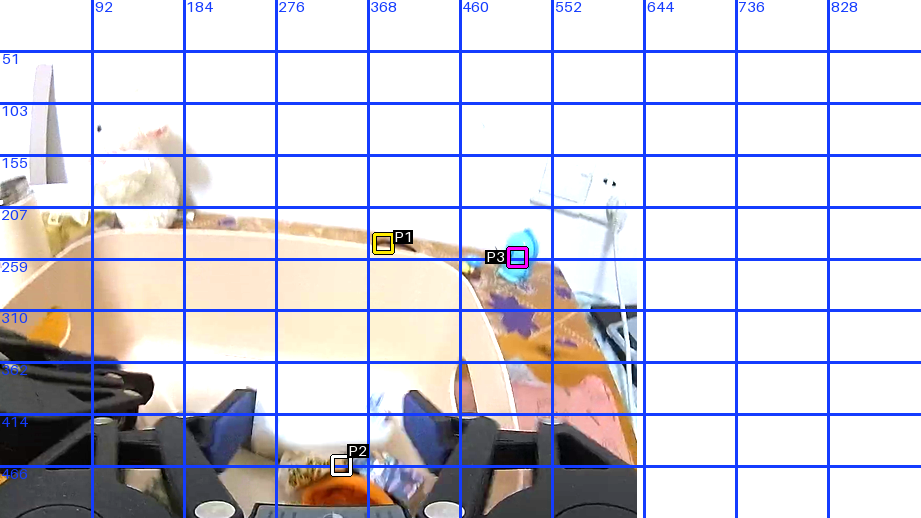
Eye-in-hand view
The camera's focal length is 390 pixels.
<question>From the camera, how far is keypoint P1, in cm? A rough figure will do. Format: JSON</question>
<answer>{"estimate_cm": 52}</answer>
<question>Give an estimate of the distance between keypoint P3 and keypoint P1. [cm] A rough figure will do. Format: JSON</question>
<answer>{"estimate_cm": 18}</answer>
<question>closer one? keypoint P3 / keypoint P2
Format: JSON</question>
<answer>{"estimate": "keypoint P2"}</answer>
